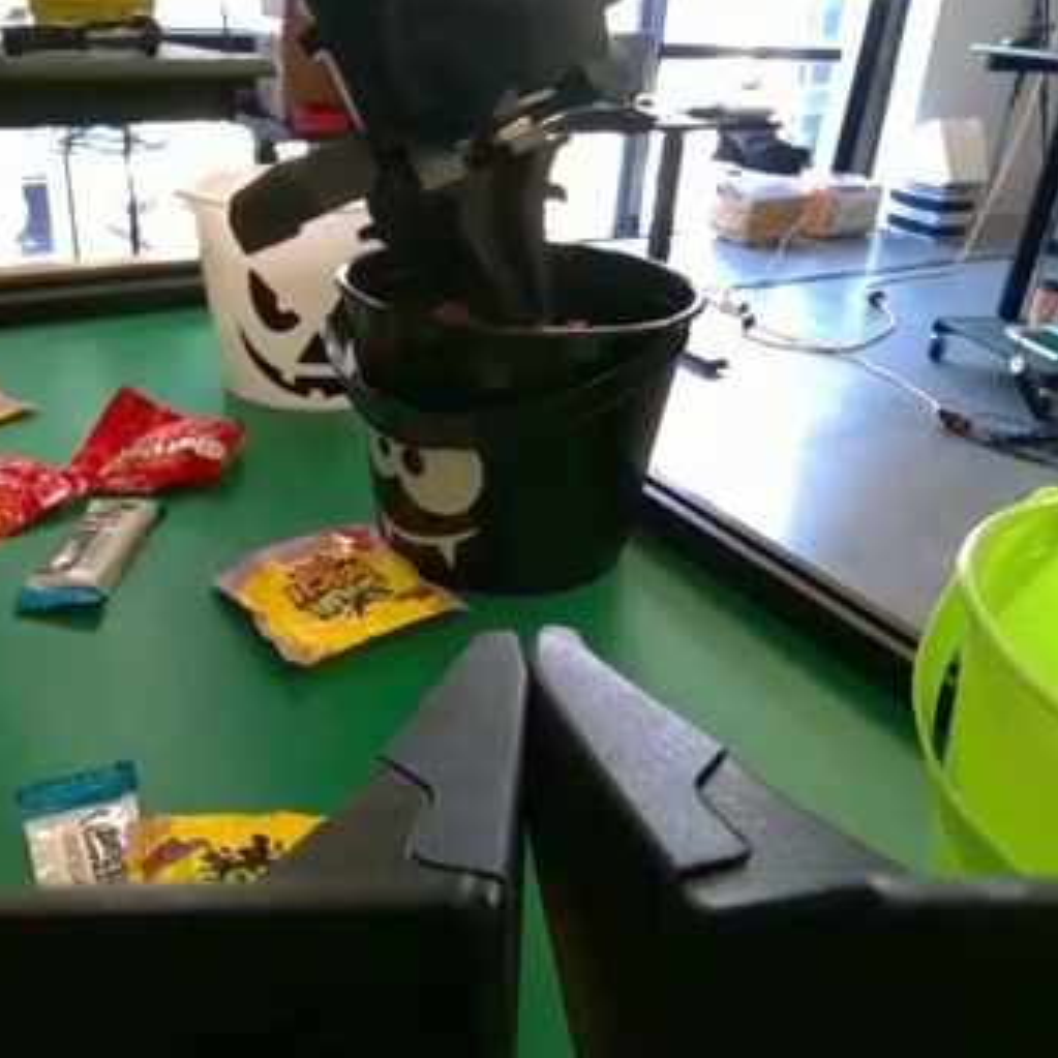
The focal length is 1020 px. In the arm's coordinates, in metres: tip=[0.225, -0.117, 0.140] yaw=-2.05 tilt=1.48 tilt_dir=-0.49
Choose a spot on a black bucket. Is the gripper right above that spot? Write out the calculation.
Black bucket: pixel (519, 407)
Going straight down, the gripper lands: below the picture
Gap right in the picture ≈ 0.021 m
Gap up in the picture ≈ 0.246 m
Picture right, in the arm's axes = (cos(yaw), sin(yaw)) = (cos(-2.05), sin(-2.05)) = (-0.461, -0.887)
Picture up, in the arm's axes = (-sin(yaw), cos(yaw)) = (0.887, -0.461)
Move = gap right × picture right + gap up × picture up = 0.021 × (-0.461, -0.887) + 0.246 × (0.887, -0.461) = (0.209, -0.132) m
New position = tip + move = (0.225, -0.117) + (0.209, -0.132) = (0.434, -0.249) m
Distance to move = √(0.209² + (-0.132)²) = 0.247 m
Lined up (within 0.02 m)? 0.247 ≥ 0.02, so no
